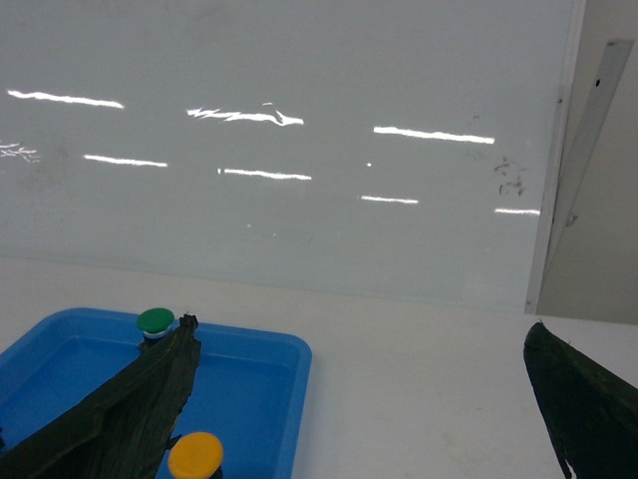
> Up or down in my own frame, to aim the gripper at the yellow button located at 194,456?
Down.
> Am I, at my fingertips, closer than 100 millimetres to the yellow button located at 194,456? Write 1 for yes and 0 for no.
0
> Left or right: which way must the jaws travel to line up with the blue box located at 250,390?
Left.
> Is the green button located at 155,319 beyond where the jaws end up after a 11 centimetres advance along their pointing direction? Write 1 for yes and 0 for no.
1
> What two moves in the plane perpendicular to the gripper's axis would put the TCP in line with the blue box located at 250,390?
Left 3.7 inches; down 11.1 inches.
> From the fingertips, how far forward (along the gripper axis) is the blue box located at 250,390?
About 8.9 inches.
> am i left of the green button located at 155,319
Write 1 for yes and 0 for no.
0
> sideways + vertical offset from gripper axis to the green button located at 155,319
Left 7.5 inches; down 8.0 inches.
